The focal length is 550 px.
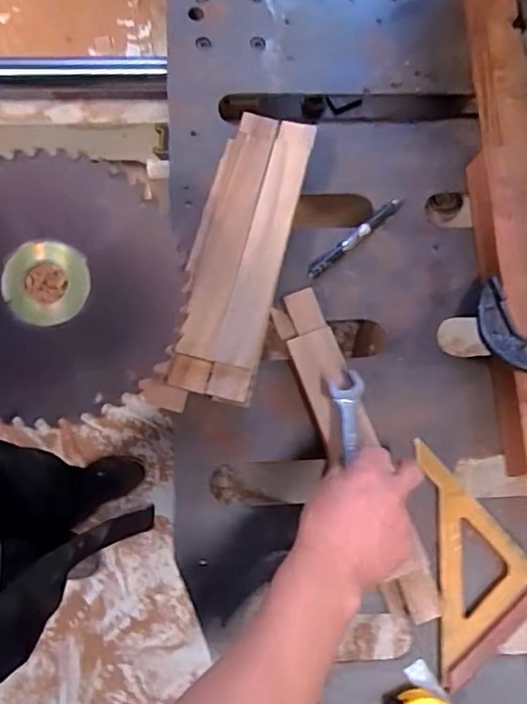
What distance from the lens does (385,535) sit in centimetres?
43.0

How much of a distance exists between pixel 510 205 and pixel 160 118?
0.473m

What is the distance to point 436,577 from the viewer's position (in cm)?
53.2

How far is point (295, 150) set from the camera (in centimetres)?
57.1

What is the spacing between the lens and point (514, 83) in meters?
0.638

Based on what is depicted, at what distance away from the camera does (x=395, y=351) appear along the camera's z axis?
0.602 m

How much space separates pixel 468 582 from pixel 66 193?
20.46 inches

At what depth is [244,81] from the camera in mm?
648

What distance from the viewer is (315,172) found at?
62.7 centimetres

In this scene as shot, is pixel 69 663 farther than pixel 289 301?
Yes

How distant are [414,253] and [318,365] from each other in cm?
17.7

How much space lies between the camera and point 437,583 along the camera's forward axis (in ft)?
1.741

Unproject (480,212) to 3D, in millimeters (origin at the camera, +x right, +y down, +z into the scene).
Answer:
(231, -149, 618)

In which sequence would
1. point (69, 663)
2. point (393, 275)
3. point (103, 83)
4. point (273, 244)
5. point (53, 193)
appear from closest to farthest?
point (53, 193)
point (273, 244)
point (393, 275)
point (103, 83)
point (69, 663)

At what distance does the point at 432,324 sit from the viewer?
61.4cm

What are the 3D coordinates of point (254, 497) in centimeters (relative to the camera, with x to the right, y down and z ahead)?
(-0.9, 14.5, 54.1)

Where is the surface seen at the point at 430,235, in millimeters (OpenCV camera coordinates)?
(182, -128, 630)

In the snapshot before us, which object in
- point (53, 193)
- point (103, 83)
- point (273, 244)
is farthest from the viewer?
point (103, 83)

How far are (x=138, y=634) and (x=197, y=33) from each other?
117.7 cm

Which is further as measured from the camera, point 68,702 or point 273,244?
point 68,702

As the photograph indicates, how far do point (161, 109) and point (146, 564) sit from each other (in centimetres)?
96.4

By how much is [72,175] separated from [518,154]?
18.07 inches

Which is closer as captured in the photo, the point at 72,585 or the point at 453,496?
the point at 453,496
